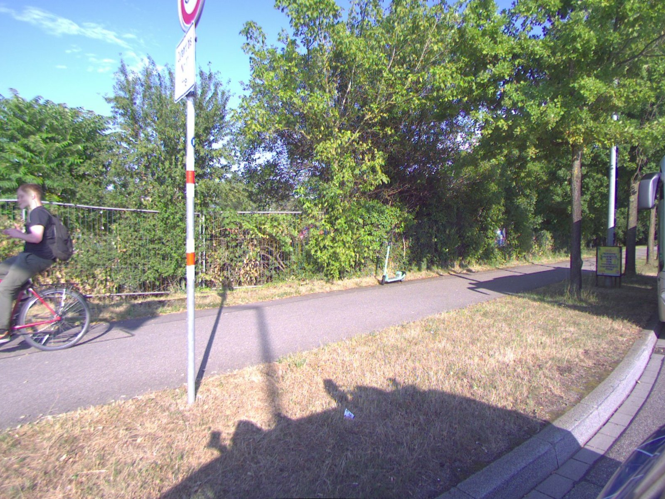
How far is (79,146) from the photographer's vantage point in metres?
9.45

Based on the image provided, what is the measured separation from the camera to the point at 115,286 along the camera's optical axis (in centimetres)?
1026

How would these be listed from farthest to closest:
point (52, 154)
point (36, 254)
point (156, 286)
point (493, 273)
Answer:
point (493, 273), point (156, 286), point (52, 154), point (36, 254)

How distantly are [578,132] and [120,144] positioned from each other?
9459mm

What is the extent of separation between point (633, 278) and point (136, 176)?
16385 mm

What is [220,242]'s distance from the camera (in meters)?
10.7

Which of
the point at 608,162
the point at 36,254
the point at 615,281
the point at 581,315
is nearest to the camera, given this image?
the point at 36,254

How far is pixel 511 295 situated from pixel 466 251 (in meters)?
7.58

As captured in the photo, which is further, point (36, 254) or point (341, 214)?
point (341, 214)

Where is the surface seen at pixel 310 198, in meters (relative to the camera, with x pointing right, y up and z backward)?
(-0.57, 1.24, -10.49)

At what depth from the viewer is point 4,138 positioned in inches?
346

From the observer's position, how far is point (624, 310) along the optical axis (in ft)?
27.1

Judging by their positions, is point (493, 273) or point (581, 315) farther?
point (493, 273)

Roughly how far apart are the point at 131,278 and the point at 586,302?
9854 mm

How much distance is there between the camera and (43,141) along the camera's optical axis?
27.7 ft

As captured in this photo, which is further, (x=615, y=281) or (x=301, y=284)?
(x=615, y=281)

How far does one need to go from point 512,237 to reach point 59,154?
64.9 feet

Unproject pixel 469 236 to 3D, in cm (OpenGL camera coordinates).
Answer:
(558, 50, -1705)

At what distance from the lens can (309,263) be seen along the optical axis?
10.7 metres

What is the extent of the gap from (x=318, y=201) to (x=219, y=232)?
2.75 meters

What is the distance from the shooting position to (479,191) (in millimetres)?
16805

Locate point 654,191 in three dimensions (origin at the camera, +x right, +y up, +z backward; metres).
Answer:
(4.82, 0.84, -6.36)

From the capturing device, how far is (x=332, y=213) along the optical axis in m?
10.5
